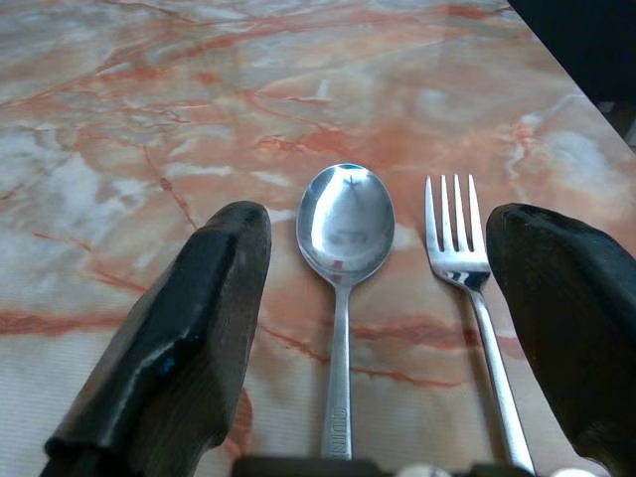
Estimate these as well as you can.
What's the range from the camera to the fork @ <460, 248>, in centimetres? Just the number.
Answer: 15.5
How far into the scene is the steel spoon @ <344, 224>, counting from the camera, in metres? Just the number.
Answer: 0.151
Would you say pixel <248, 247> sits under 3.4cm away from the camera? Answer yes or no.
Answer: no
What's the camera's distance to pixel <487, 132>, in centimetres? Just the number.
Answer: 22.0
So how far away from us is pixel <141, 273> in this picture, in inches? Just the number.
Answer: 6.2
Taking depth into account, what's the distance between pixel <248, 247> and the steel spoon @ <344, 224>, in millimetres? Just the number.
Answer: 76
